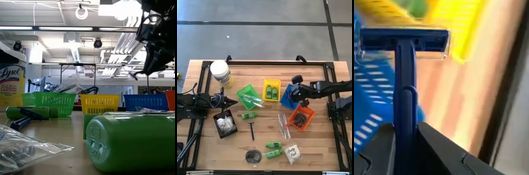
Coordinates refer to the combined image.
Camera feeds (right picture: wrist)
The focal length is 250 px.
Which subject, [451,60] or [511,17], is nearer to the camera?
[451,60]

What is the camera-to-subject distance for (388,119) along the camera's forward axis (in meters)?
0.223

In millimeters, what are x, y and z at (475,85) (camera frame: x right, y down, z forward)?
(44, -3, 362)

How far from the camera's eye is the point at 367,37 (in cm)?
10.6

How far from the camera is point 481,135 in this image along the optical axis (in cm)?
38.4

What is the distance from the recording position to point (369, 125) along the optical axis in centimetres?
22.5

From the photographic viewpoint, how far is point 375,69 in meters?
0.187

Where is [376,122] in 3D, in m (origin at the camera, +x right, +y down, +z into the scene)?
(-0.060, 0.033, 0.226)

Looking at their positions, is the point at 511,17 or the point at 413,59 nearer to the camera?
the point at 413,59

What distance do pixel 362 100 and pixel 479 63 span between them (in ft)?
0.638

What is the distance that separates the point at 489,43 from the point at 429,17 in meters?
0.147

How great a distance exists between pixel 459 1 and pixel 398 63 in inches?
6.75

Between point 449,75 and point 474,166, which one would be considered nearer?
point 474,166

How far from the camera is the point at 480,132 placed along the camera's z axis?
14.97 inches

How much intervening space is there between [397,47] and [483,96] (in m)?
0.284

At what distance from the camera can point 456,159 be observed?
2.89 inches

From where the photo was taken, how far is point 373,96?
21.2 cm
